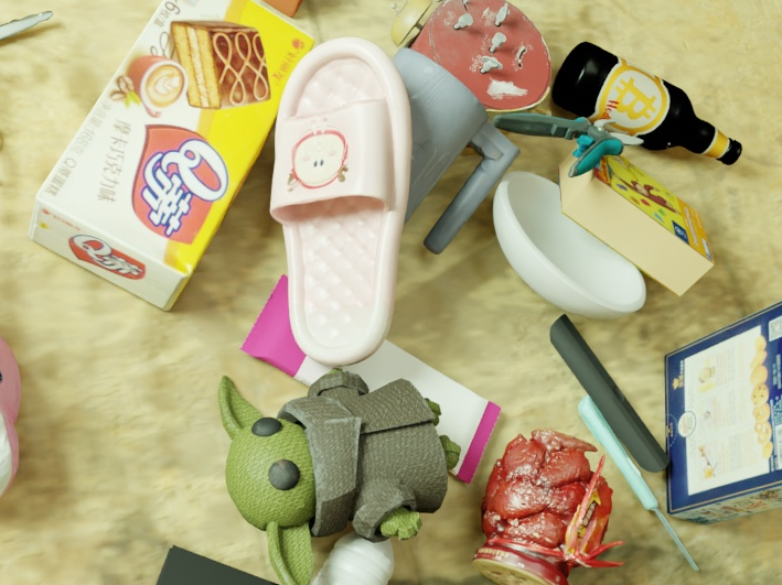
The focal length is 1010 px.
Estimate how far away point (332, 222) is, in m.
0.66
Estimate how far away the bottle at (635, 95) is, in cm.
90.5
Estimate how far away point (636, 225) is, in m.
0.82
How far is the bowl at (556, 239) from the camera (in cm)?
80.9
